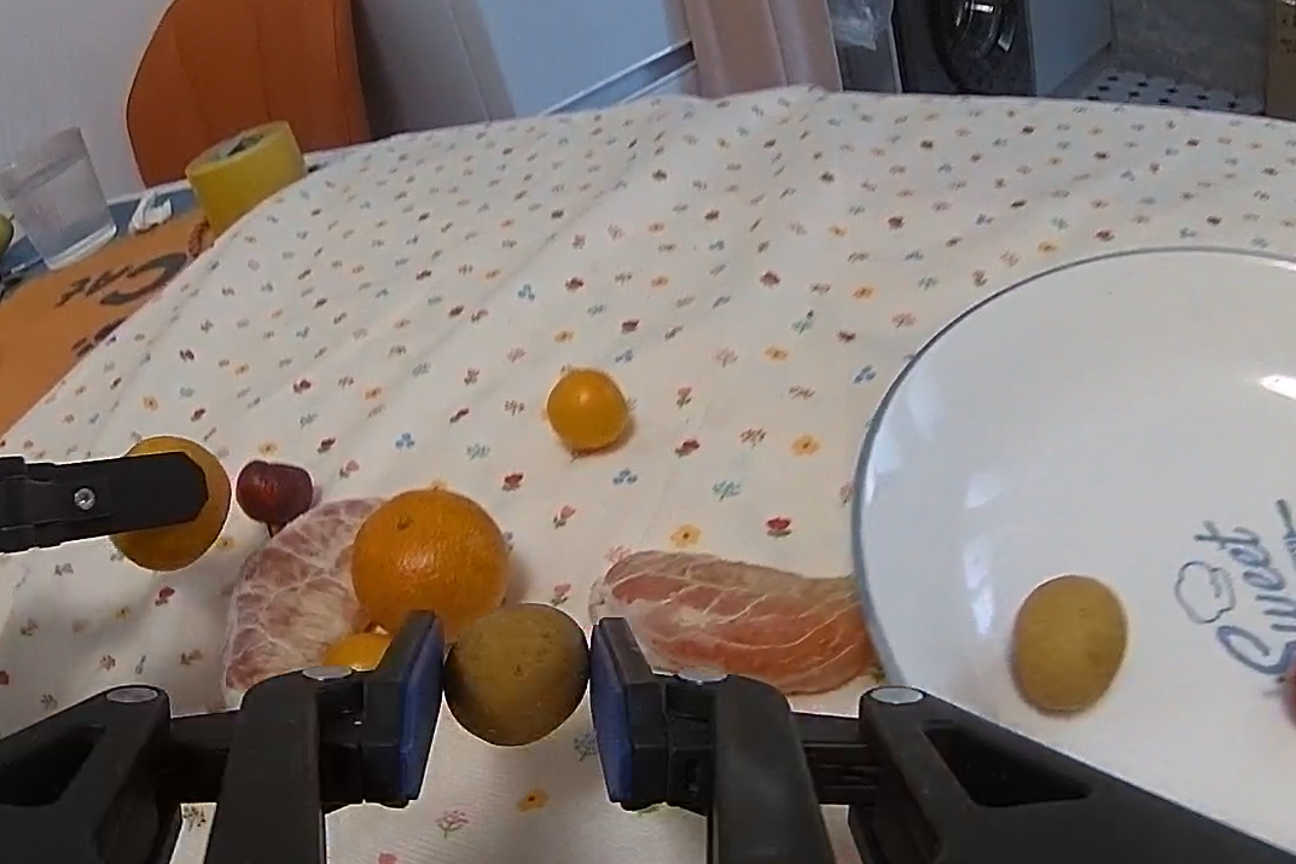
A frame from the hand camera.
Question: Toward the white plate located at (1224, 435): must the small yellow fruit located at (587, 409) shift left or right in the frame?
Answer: right

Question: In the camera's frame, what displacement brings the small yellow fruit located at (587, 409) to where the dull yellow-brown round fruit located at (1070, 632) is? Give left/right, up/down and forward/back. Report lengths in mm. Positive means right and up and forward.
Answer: 90, -46, -125

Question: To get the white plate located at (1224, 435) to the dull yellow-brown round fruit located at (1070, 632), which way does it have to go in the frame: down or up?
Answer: down

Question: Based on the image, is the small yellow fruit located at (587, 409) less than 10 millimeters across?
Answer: no

